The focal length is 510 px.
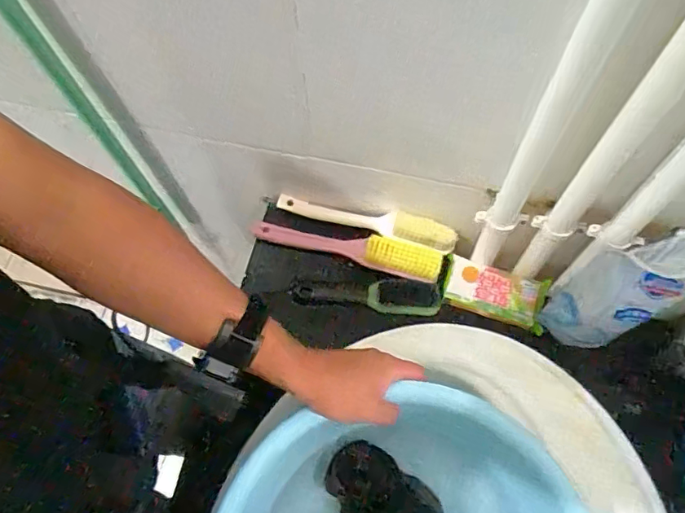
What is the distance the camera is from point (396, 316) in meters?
0.59

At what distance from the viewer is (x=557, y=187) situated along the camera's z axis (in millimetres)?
500

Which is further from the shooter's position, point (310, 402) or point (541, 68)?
point (310, 402)

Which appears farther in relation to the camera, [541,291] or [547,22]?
[541,291]

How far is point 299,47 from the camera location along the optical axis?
1.434 ft

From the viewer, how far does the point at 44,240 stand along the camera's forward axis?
0.36 m

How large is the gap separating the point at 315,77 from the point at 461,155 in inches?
6.35

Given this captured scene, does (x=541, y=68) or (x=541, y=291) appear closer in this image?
(x=541, y=68)

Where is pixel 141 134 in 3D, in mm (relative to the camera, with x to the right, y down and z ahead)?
(-228, -138, 580)

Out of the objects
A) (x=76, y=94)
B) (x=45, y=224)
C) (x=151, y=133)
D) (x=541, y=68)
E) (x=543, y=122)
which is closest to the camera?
(x=45, y=224)

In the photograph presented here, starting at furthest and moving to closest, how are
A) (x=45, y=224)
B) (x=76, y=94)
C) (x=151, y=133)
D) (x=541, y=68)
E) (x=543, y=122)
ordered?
(x=151, y=133) > (x=76, y=94) > (x=543, y=122) > (x=541, y=68) > (x=45, y=224)

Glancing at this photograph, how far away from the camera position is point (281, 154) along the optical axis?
56.1 cm

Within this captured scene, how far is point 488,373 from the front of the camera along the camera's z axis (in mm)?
550

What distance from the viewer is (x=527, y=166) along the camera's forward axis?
0.49 meters

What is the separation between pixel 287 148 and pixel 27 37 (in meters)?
0.25

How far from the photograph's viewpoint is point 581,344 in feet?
1.81

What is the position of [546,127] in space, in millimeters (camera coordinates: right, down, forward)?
(182, -115, 454)

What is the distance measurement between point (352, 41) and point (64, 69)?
28.2 cm

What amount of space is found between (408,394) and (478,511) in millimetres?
166

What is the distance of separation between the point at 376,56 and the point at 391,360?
0.893 feet

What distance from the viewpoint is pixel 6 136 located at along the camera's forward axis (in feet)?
1.09

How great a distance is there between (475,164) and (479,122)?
0.05 metres

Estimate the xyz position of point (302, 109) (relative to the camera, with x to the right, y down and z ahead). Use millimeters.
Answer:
(-39, -144, 499)
